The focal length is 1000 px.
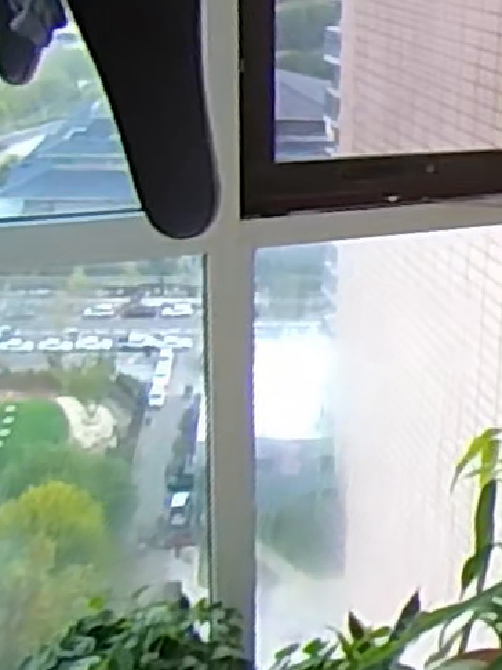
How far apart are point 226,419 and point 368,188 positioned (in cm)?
41.4

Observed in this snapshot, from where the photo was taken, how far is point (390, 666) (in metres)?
1.57

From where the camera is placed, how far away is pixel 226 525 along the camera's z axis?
1.60 m

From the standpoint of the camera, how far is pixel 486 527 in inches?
62.18

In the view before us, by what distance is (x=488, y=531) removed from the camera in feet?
5.19

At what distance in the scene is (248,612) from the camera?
1670mm

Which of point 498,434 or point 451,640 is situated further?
point 498,434

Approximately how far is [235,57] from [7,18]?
29.09 inches

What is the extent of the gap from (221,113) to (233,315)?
30.9cm

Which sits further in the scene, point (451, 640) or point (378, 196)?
point (378, 196)

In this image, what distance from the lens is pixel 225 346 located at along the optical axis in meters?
1.48

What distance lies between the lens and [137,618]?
4.910 ft

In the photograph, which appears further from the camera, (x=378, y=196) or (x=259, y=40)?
(x=378, y=196)

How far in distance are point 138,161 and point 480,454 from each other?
109.1 centimetres

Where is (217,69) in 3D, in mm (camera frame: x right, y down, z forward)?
(-46, -346, 1292)

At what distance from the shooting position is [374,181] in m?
1.57

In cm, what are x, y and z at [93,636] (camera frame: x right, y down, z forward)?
(-21.9, 42.3, 154.9)

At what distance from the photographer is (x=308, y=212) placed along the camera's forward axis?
154.2 cm

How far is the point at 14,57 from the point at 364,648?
120.9cm

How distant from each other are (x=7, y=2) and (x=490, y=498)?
1.18 m

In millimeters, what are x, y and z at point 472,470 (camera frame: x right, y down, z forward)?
(356, 216, 1628)
